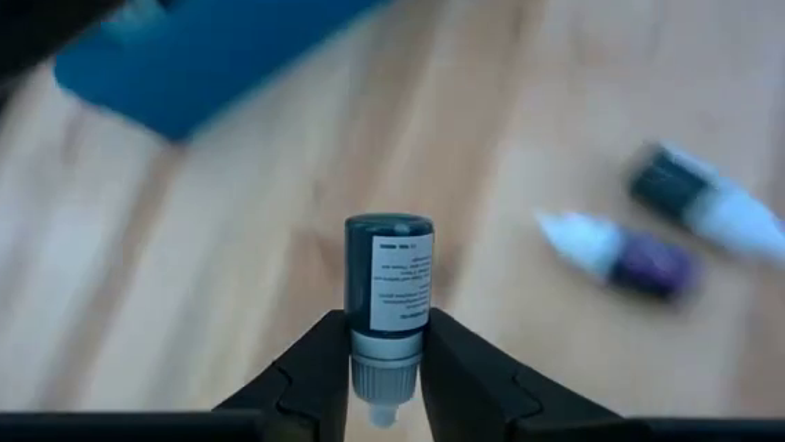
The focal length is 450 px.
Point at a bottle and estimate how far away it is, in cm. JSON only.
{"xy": [391, 239], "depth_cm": 8.8}
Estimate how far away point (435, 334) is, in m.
0.090
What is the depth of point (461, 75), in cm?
20.8
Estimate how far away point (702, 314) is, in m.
0.143
